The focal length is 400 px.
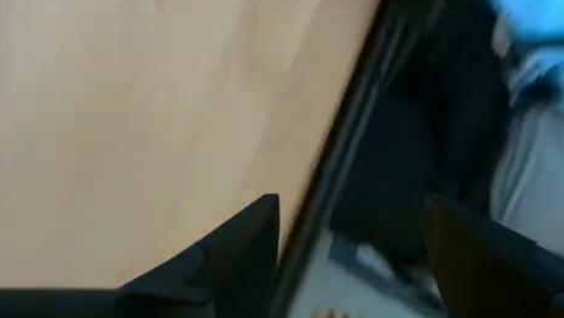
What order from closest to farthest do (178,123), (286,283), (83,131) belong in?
(83,131) → (178,123) → (286,283)

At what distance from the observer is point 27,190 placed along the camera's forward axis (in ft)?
0.74

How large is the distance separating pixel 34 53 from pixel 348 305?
0.922 feet

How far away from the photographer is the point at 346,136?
306 mm

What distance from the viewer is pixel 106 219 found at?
24.4 cm

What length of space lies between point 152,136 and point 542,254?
222 millimetres

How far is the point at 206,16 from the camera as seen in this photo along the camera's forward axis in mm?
252

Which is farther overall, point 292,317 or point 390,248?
point 390,248

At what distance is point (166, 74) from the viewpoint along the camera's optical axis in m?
0.25

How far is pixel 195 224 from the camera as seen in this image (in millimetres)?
268

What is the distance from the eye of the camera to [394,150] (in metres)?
0.33

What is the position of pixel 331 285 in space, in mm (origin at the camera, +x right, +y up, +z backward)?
(40, -101, -320)

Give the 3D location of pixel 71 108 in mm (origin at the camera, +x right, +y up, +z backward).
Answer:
(-116, 28, -228)

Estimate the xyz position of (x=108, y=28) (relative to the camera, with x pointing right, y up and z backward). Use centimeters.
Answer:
(-9.8, 7.4, -23.0)

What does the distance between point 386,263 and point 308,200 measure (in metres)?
0.10

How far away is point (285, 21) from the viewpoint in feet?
0.90

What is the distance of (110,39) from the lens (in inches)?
9.11

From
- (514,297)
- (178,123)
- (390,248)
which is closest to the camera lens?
(514,297)

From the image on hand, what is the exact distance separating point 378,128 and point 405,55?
0.06 m

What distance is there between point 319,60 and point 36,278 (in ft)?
0.73

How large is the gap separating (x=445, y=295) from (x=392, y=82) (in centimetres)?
25.1

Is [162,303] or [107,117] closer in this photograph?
[162,303]
